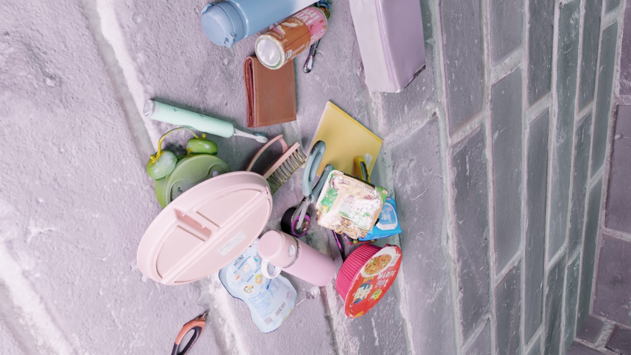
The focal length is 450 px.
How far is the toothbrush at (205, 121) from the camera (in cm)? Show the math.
Edge pixels: (143, 107), (267, 138)
Actual size across the line of sight ≈ 20.3 cm
Apparent size = √((267 - 143)² + (138 - 107)²) = 128 px
Depth = focal length × actual size / apparent size = 450 × 20.3 / 128 = 71.4 cm
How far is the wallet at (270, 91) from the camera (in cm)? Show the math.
Edge pixels: (255, 55), (255, 128)
Actual size across the line of sight ≈ 12.6 cm
Apparent size = 128 - 55 = 73 px
Depth = focal length × actual size / apparent size = 450 × 12.6 / 73 = 77.7 cm
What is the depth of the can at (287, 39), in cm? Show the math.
Edge pixels: (257, 57), (329, 11)
Actual size across the line of sight ≈ 14.2 cm
Apparent size = √((329 - 257)² + (57 - 11)²) = 85 px
Depth = focal length × actual size / apparent size = 450 × 14.2 / 85 = 75.2 cm
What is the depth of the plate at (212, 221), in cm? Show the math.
Edge pixels: (140, 271), (268, 185)
Actual size across the line of sight ≈ 23.6 cm
Apparent size = √((268 - 140)² + (271 - 185)²) = 154 px
Depth = focal length × actual size / apparent size = 450 × 23.6 / 154 = 69.0 cm
